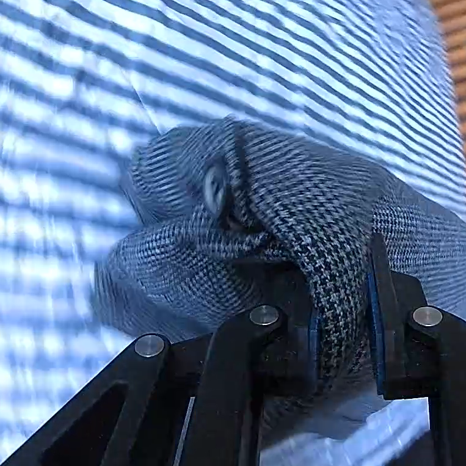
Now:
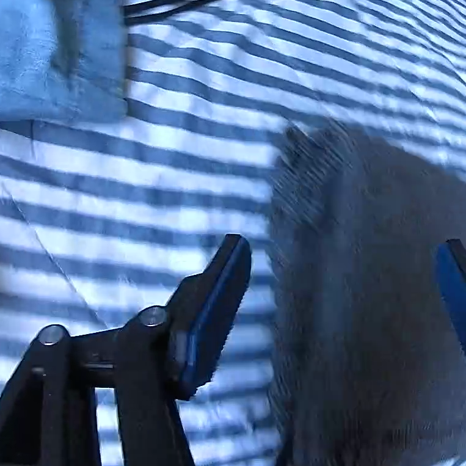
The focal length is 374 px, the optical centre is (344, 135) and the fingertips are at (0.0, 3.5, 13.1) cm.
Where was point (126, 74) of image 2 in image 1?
out of view
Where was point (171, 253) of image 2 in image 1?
[48, 77]
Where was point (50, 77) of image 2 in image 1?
out of view
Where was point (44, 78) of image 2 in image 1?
out of view
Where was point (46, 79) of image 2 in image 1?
out of view
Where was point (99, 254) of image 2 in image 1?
out of view
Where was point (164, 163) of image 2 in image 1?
[62, 7]
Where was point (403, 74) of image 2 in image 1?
[276, 6]
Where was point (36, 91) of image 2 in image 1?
out of view
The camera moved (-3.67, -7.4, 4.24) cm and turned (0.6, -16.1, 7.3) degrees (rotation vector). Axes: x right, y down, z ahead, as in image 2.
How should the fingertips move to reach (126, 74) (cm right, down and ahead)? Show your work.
Same point in image 1: out of view, so can't triangulate
Depth by eye ≈ 18.1 cm
Right of the camera ≈ -12.1 cm
Down from the camera ≈ -3.4 cm
From the fingertips = (right, down, depth) - fingertips = (-12.1, -3.4, 18.1) - (0.0, 3.5, 13.1) = (-12.1, -6.9, 5.0) cm
Between the fingers? no
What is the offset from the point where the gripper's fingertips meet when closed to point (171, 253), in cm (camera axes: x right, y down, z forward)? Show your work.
Same point in image 1: (48, 77)
Lens distortion: too large to triangulate
Depth by eye ≈ 16.5 cm
Right of the camera ≈ -8.6 cm
Down from the camera ≈ 5.9 cm
From the fingertips = (right, down, depth) - fingertips = (-8.6, 5.9, 16.5) - (0.0, 3.5, 13.1) = (-8.6, 2.4, 3.4) cm
Between the fingers? no
